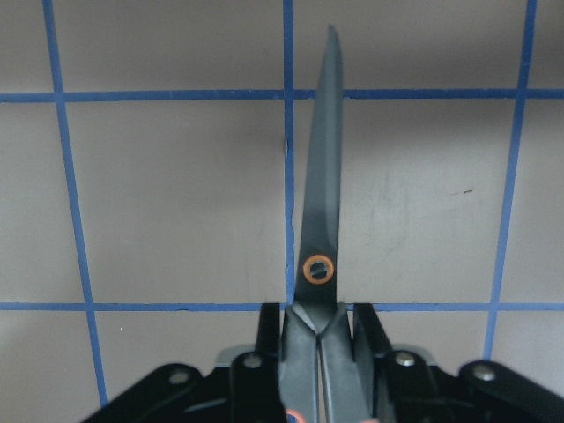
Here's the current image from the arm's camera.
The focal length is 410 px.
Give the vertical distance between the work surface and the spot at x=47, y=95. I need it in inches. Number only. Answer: 0.0
